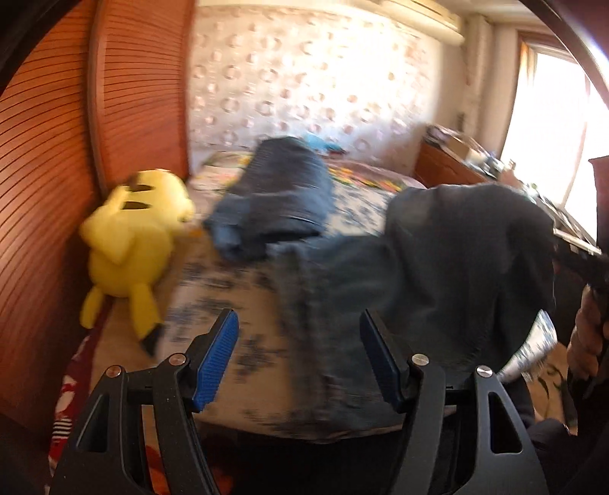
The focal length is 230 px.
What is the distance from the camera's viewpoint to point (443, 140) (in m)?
1.607

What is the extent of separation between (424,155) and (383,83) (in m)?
0.771

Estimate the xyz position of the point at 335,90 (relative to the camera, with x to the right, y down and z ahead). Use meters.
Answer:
(0.300, -1.372, 1.566)

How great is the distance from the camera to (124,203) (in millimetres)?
449

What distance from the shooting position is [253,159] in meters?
0.391

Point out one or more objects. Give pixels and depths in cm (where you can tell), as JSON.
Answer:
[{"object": "yellow plush toy", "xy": [133, 243], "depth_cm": 41.0}, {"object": "bright window", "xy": [551, 133]}, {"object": "wooden sideboard", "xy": [449, 160], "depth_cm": 151.9}]

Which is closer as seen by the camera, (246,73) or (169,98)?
(169,98)

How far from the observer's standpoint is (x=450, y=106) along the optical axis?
5.203ft

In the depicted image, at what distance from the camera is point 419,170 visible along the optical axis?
6.392 feet

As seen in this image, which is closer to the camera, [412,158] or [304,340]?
[304,340]

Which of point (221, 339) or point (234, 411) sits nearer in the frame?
point (221, 339)

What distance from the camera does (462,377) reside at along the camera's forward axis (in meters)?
0.063

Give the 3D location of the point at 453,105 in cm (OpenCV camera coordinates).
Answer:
(151.8, -148.9, 157.4)

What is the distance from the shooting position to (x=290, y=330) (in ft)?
0.686

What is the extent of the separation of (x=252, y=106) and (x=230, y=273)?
185.1 centimetres

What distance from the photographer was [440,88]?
147.7 centimetres

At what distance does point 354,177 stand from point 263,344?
1193 mm

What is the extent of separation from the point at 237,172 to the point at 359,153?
135.1 centimetres
